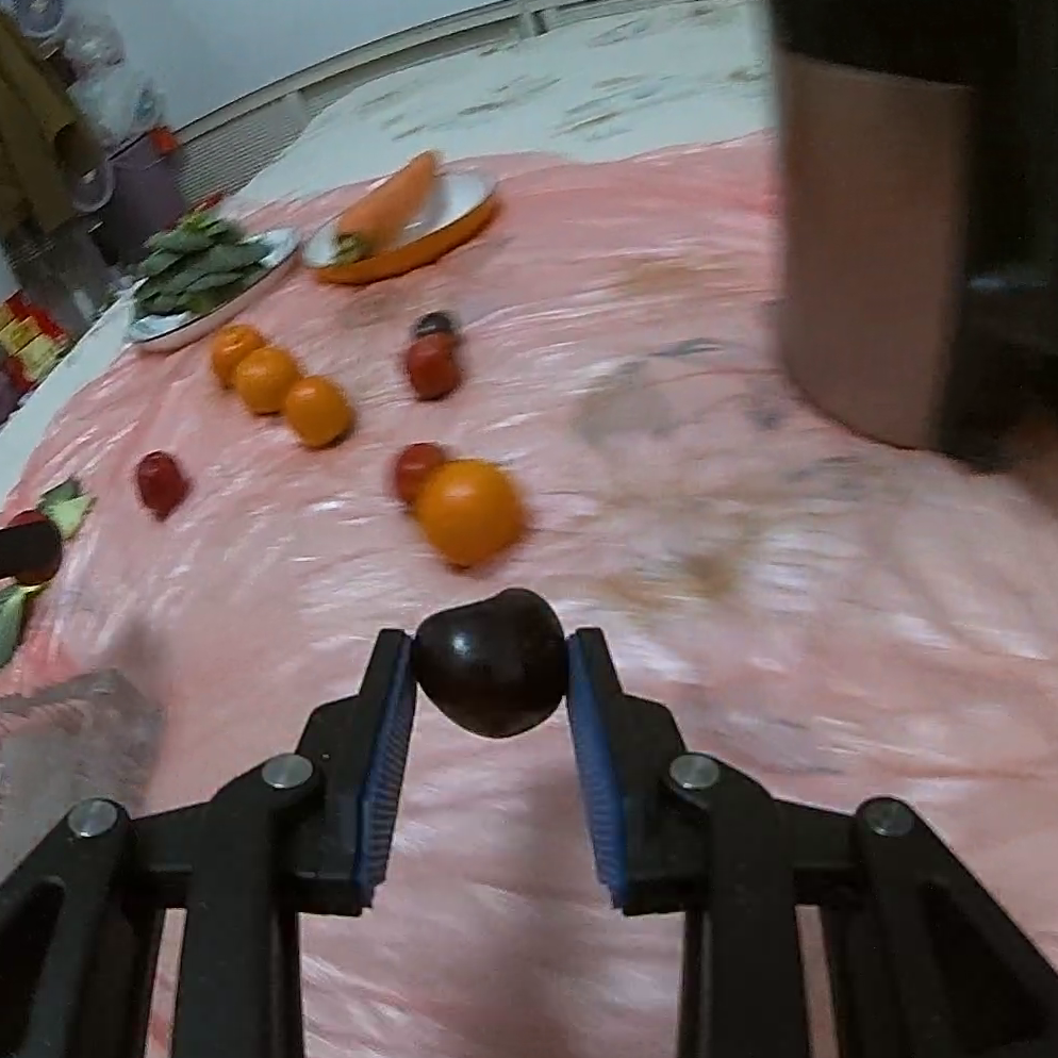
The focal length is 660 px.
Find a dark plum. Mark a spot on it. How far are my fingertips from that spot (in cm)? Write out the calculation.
Where the fingertips would meet: at (494, 657), depth ≈ 12.9 cm
Dark plum: at (494, 663), depth ≈ 11.2 cm
Ahead = object depth - fingertip depth = 11.2 - 12.9 = -1.7 cm
Right of the fingertips ≈ 0.0 cm
Down from the fingertips ≈ -0.4 cm
Straight-line distance = sqrt(ahead^2 + right^2 + down^2) = sqrt((-1.7)^2 + 0.0^2 + (-0.4)^2) = 1.7 cm
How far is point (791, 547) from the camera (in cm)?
20.8
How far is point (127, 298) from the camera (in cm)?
74.2
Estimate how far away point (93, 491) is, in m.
0.380
